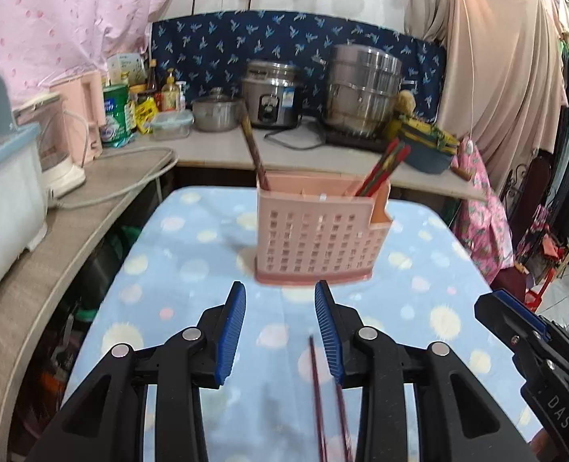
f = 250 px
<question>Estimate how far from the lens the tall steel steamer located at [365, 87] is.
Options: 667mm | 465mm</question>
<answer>667mm</answer>
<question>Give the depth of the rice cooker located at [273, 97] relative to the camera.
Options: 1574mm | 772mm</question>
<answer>772mm</answer>
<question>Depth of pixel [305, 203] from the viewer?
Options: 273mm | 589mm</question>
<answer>273mm</answer>
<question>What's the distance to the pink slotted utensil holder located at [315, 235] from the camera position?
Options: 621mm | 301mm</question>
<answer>301mm</answer>
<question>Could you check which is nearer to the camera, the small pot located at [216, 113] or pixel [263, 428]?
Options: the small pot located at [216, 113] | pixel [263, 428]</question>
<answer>pixel [263, 428]</answer>
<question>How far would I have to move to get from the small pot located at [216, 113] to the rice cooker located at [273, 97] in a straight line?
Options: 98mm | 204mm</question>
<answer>204mm</answer>
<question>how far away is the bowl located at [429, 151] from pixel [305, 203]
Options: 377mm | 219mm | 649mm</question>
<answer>649mm</answer>
